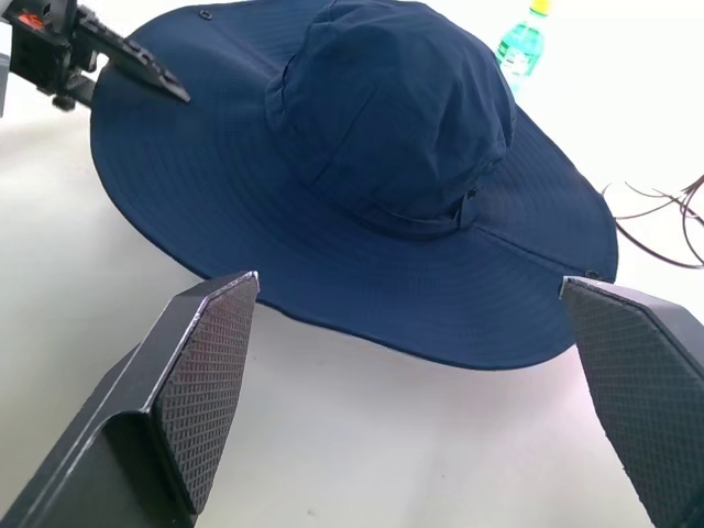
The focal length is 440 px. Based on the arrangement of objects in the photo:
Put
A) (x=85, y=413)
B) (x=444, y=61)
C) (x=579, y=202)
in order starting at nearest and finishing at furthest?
(x=85, y=413) < (x=444, y=61) < (x=579, y=202)

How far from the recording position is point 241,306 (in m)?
0.09

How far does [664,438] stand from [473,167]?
0.527ft

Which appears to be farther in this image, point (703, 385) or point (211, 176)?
point (211, 176)

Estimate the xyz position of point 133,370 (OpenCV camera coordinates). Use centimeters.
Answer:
(-3.1, 1.5, 6.2)

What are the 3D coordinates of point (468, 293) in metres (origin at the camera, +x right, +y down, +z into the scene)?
(0.061, 0.015, 0.218)

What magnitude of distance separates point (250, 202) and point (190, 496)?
0.513 ft

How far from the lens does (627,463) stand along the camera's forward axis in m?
0.08

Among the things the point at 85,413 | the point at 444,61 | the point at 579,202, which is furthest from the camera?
the point at 579,202

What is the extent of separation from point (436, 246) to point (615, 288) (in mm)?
145

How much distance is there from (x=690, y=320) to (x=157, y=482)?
0.286ft

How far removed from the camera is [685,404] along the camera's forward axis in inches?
2.48

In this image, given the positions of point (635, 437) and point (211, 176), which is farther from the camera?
point (211, 176)

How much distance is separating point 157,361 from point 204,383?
0.01 metres

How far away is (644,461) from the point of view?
2.81 inches

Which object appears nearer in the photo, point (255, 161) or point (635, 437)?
point (635, 437)

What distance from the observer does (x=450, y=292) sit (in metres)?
0.22

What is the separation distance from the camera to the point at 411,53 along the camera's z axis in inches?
7.42

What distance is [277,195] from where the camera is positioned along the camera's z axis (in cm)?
21.3

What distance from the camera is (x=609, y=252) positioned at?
243 millimetres

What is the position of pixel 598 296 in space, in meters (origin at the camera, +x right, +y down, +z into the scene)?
(0.051, 0.007, 0.087)

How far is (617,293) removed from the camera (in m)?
0.08
